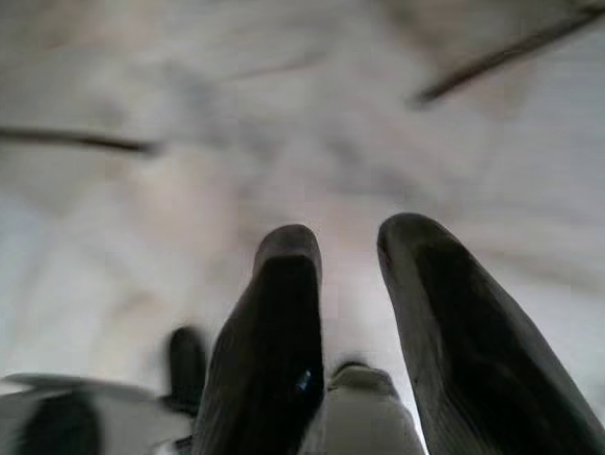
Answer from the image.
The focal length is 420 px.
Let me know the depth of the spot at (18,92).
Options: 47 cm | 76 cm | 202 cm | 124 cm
76 cm
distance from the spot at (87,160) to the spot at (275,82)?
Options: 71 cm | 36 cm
36 cm
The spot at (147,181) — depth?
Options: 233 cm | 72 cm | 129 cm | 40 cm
72 cm
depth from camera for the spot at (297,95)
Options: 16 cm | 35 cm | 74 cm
74 cm
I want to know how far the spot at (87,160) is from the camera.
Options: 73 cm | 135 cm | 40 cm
73 cm
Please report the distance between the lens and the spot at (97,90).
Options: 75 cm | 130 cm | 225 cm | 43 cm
75 cm
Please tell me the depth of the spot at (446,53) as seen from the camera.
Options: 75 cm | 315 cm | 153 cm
75 cm
